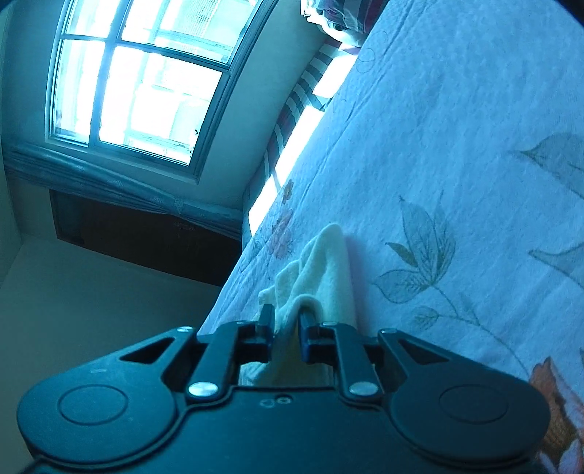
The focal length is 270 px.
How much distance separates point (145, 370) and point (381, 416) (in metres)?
0.060

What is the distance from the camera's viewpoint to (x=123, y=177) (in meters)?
1.732

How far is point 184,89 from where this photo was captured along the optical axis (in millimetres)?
1519

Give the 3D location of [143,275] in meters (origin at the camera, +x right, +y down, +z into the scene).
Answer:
(-1.470, 0.279, 2.549)

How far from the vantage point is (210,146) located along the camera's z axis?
5.730 feet

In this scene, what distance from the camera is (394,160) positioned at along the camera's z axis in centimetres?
14.4

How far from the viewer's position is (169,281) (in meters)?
2.654

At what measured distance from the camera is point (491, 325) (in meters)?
0.074

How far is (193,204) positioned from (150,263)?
1.027m

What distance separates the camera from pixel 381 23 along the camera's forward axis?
0.174 metres

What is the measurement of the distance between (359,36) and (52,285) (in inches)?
120.77

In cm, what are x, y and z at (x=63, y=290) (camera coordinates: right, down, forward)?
(-218.6, 41.2, 199.0)

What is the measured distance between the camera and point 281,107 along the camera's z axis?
5.193ft

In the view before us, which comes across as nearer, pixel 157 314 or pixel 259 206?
pixel 259 206

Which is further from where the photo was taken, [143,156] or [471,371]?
[143,156]

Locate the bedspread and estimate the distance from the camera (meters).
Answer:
[456, 145], 0.101 meters

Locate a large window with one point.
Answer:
(138,80)

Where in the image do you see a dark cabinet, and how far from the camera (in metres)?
(145, 237), 2.265 metres

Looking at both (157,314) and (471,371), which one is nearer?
(471,371)

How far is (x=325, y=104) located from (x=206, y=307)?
229.6 cm
